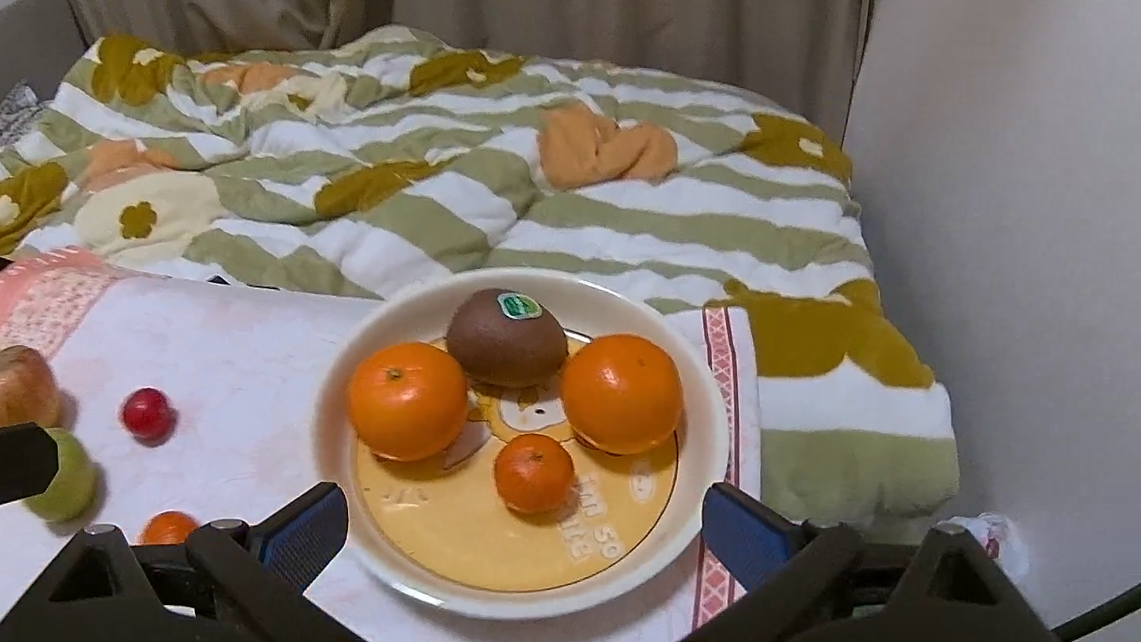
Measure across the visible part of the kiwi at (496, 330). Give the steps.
Actual span ≈ 5.9 cm
Opposite edges: (466, 300), (546, 380)
Span in pixels = sqrt((546 - 466)^2 + (380 - 300)^2) = 113 px
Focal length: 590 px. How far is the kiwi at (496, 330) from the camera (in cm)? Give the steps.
Depth = focal length * actual span / span in pixels = 590 * 5.9 / 113 = 30.8 cm
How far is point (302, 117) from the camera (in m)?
0.980
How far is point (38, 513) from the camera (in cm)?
23.3
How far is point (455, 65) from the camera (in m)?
1.107
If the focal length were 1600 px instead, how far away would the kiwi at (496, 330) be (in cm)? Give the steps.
Depth = focal length * actual span / span in pixels = 1600 * 5.9 / 113 = 83.5 cm
